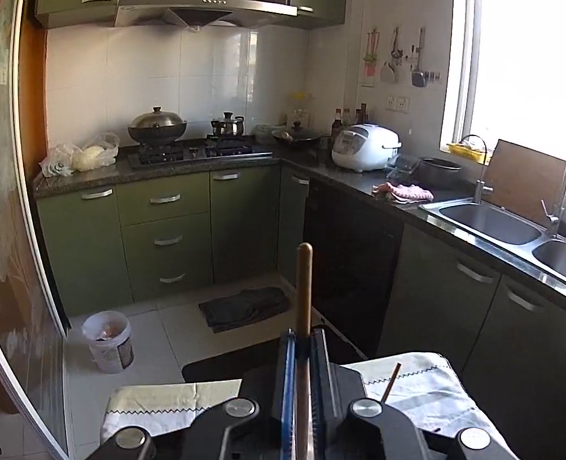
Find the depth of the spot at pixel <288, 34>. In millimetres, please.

2171 mm

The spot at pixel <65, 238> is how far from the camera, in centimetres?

144.5 cm

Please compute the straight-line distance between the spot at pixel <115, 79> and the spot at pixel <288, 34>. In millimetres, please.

1199 mm

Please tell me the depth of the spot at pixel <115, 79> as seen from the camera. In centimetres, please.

176.1 cm

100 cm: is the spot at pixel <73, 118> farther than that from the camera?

yes

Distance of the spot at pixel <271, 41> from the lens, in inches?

84.1 in

